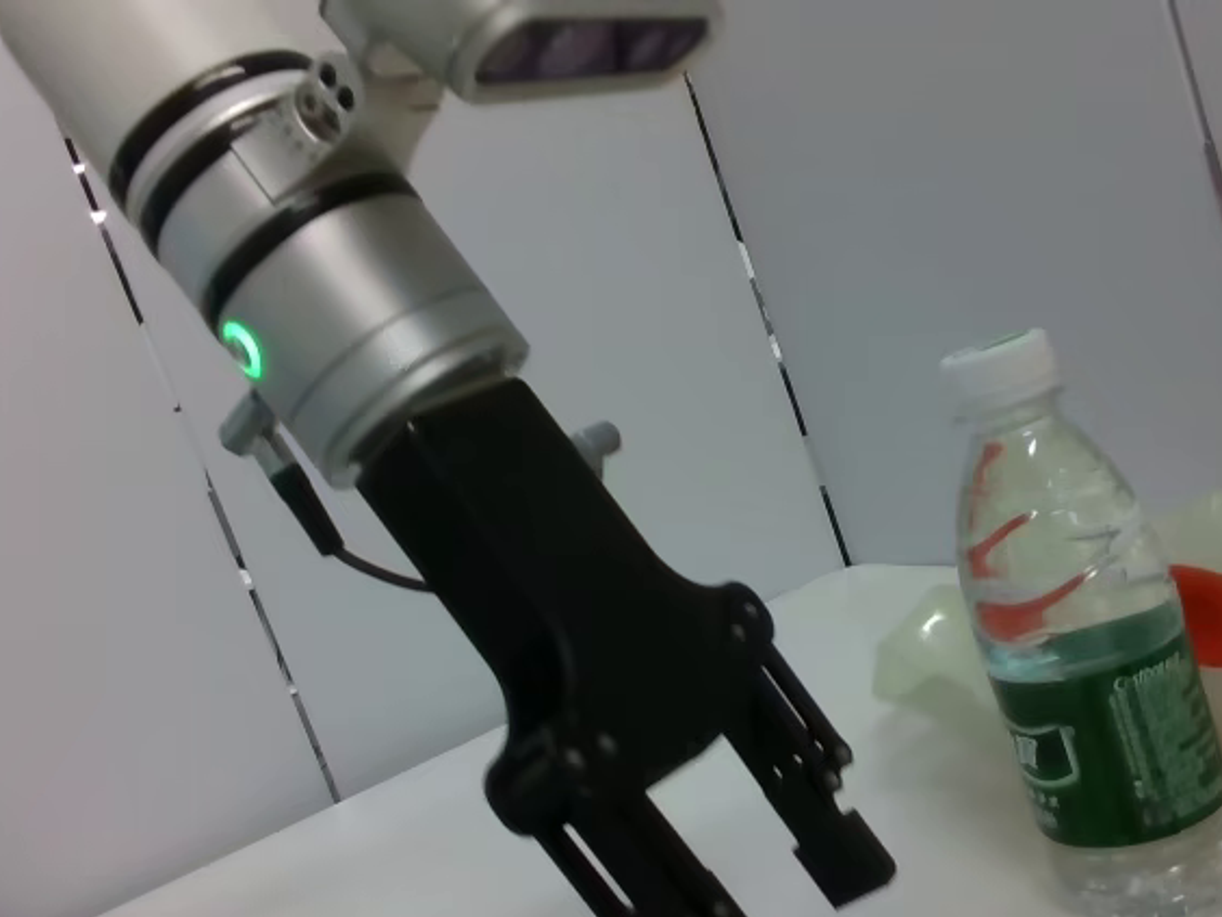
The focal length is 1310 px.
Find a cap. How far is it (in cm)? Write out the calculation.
Pixel: (1004, 373)
Endpoints: (954, 387), (1053, 358)
Apparent size = √((1053 - 954)² + (387 - 358)²) = 103 px
True size ≈ 2.9 cm
Depth = focal length · true size / apparent size = 1310 · 2.9 / 103 = 36.9 cm
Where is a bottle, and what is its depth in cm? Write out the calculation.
Pixel: (1073, 601)
Endpoints: (983, 661), (1179, 604)
Apparent size = √((1179 - 983)² + (661 - 604)²) = 204 px
True size ≈ 5.8 cm
Depth = focal length · true size / apparent size = 1310 · 5.8 / 204 = 37.2 cm
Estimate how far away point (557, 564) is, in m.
0.302
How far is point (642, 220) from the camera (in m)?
0.917
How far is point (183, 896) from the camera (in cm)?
75.1
